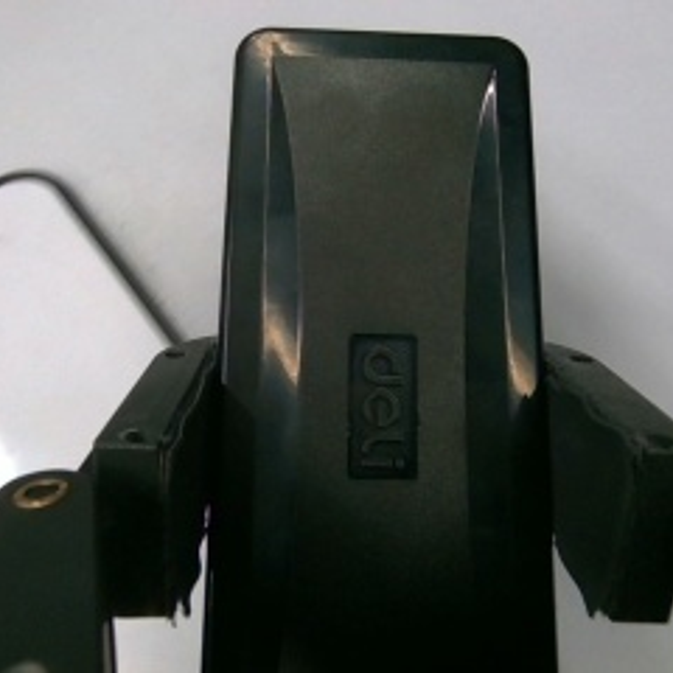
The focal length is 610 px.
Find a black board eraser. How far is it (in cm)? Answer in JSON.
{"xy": [374, 349], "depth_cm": 7.7}
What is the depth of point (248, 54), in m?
0.087
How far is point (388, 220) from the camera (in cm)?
8.1
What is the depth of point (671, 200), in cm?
18.2
